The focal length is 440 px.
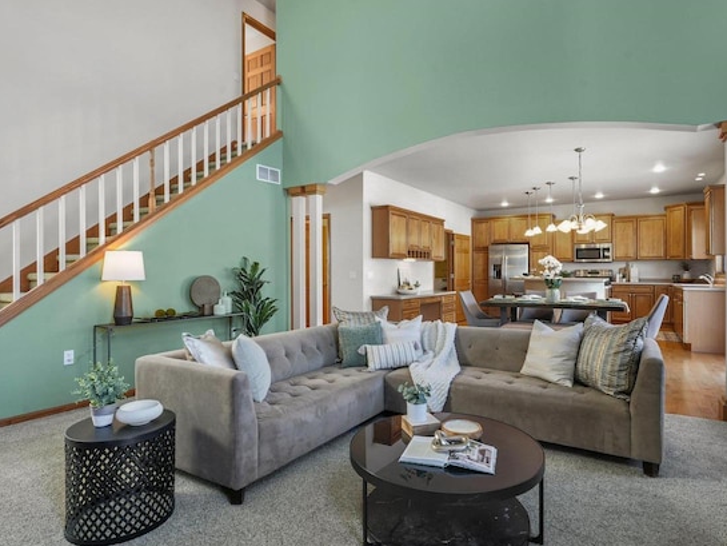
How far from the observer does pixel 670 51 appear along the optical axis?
368 cm

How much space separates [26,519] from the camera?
90.1 inches

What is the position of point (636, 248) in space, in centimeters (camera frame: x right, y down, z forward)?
(566, -50, 895)

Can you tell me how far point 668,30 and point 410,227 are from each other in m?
4.32

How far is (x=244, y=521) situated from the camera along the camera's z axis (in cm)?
222

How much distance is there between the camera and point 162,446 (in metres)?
2.27

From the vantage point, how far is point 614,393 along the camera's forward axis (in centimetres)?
281

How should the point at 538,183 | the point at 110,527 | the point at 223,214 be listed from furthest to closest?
1. the point at 538,183
2. the point at 223,214
3. the point at 110,527

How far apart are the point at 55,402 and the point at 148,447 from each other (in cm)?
255

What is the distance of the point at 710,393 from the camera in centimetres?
425

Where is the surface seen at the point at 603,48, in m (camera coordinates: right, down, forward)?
(2.18, -2.03, 3.92)

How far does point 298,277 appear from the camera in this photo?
19.7 feet

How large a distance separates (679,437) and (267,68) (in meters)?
7.86

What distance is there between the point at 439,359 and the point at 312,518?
1.75 meters

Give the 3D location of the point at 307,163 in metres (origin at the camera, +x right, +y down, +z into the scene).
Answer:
(-0.73, -1.44, 5.87)

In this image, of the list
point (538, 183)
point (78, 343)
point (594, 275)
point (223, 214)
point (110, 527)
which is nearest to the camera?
point (110, 527)

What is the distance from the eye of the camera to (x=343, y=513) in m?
2.26

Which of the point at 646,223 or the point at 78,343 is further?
the point at 646,223

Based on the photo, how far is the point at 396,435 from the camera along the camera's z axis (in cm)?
230

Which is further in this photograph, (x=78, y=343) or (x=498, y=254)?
(x=498, y=254)

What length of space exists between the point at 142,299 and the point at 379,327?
100 inches

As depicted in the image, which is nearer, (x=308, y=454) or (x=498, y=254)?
(x=308, y=454)

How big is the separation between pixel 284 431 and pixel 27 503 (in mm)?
1375
